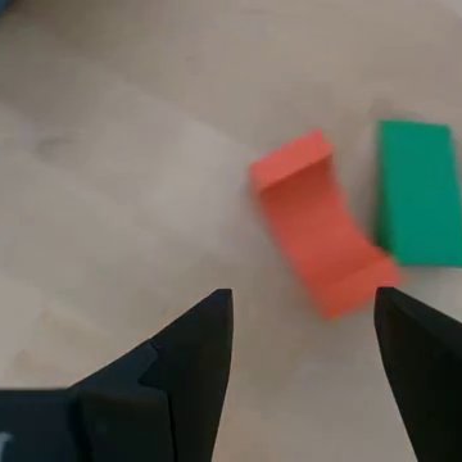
Given the gripper's current pointing direction, how far ahead of the fingertips is the red arch block at <324, 240> (cm)? Number only.
Answer:
3.8
Given the gripper's current pointing direction, how far ahead of the fingertips is the green block at <422, 193> (cm)? Number only.
Answer:
5.4
how far is the green block at <422, 193> off the gripper centerline, left or right (cm)? Number only. Count right as positive.
Answer:
4.9
Side offset from my fingertips to the red arch block at <324, 240> (cm)? Number only. Count right as positive.
Answer:
1.1
